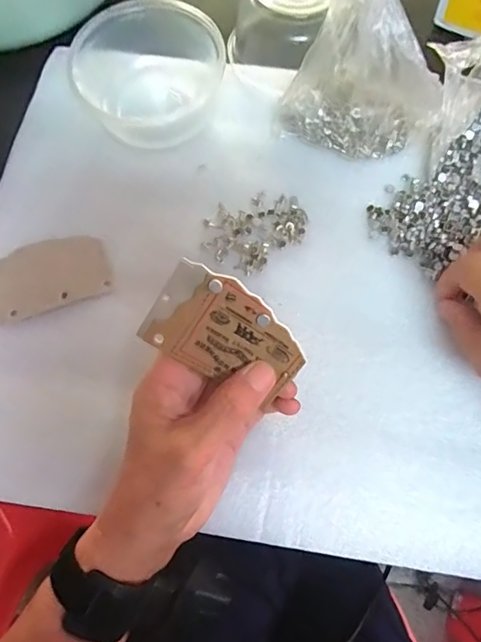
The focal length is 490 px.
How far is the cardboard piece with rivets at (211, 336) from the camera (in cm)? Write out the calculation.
Endpoints: (161, 292), (294, 379)
True size ≈ 8.5 cm
Size in pixels = √((294 - 161)² + (379 - 292)²) = 159 px
Distance from the camera = focal length · true size / size in pixels = 490 · 8.5 / 159 = 26.2 cm
